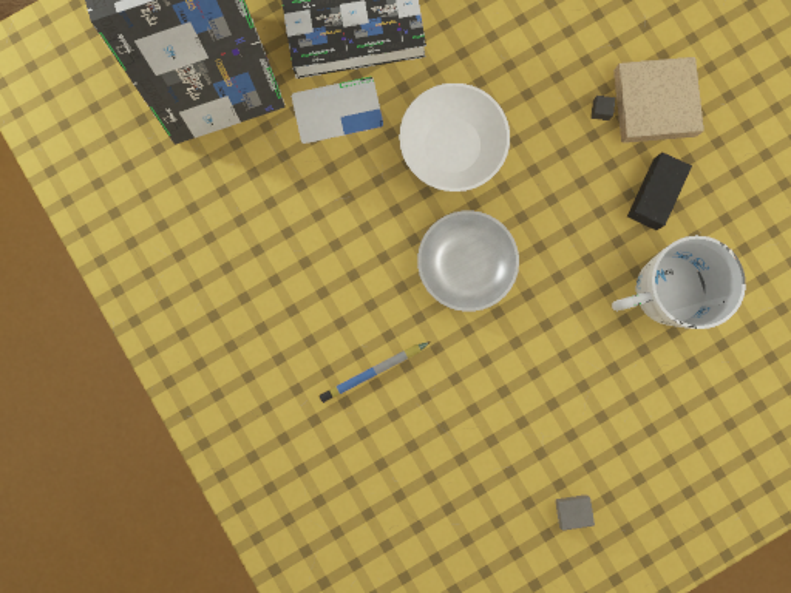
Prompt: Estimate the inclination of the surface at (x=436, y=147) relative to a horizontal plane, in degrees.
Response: about 0 deg

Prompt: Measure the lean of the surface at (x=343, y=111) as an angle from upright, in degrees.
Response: about 90 deg

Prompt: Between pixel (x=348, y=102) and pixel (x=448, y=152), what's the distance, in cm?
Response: about 11.5 centimeters

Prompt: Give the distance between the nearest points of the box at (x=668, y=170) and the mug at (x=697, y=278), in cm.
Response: about 2.3 centimeters

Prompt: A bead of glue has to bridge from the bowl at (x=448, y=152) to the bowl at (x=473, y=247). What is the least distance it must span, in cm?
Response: about 2.0 centimeters

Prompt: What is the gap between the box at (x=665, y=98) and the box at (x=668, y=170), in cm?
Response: about 1.9 centimeters

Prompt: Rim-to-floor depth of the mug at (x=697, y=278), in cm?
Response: about 7.6 centimeters

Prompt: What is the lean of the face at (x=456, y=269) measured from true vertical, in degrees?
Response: about 90 deg

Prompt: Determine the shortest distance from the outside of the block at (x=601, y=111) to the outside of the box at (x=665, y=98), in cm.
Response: about 0.6 centimeters

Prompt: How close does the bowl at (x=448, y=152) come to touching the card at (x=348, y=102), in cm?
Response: about 3.3 centimeters

